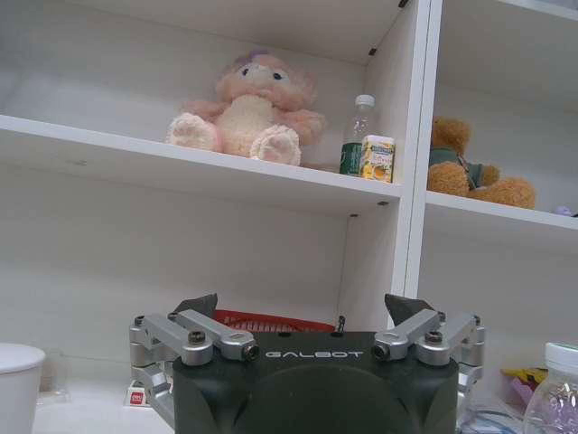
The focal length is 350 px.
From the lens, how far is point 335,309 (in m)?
0.693

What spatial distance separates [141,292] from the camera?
25.59 inches

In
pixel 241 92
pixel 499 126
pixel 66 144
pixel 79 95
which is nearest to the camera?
pixel 66 144

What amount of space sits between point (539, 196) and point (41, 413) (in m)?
0.978

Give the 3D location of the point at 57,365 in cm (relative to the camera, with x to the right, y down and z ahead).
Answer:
(-35.4, 22.7, 54.3)

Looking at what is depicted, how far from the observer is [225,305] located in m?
0.667

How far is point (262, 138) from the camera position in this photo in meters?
0.493

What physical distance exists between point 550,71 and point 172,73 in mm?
755

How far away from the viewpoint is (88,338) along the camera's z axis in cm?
62.8

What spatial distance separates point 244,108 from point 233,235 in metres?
0.238

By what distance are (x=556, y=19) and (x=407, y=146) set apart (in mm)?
353

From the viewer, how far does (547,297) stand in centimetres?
75.9

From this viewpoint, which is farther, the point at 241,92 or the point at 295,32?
the point at 295,32

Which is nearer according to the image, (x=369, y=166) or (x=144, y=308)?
(x=369, y=166)

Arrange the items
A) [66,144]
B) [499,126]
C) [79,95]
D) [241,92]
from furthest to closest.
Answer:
[499,126] → [79,95] → [241,92] → [66,144]

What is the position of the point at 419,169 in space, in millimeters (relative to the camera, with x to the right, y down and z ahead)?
(189, -70, 497)

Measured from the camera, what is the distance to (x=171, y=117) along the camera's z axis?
697 millimetres

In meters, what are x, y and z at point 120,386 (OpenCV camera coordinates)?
(-0.246, 0.250, 0.522)

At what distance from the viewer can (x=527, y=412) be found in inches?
11.51

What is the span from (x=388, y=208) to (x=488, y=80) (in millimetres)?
460

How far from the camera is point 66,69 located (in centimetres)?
68.2

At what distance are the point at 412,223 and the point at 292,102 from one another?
30.3 cm

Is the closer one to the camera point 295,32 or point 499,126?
point 295,32
